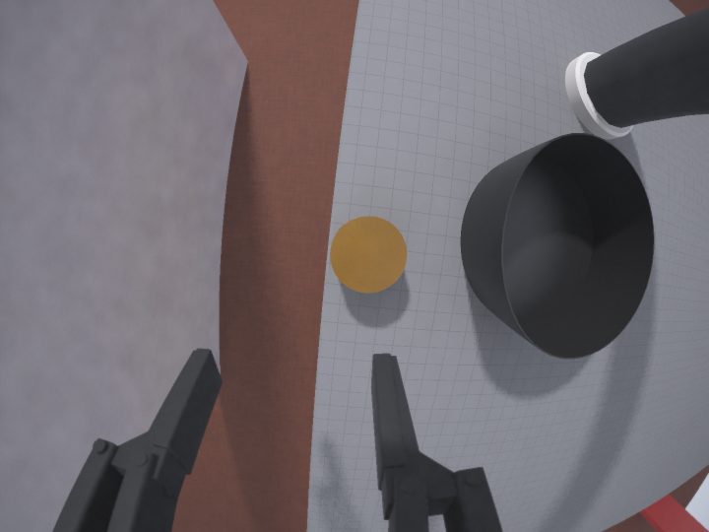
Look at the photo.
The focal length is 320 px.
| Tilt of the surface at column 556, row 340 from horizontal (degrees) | 87 |
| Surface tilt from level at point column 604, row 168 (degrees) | 87 |
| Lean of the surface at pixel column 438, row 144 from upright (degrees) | 90 |
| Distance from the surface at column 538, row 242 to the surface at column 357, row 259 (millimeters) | 159 |
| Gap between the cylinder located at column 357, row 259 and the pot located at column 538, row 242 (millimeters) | 48 |
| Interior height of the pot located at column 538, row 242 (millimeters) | 72 |
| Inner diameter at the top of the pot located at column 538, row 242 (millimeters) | 150 |
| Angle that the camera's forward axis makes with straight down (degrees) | 8 |
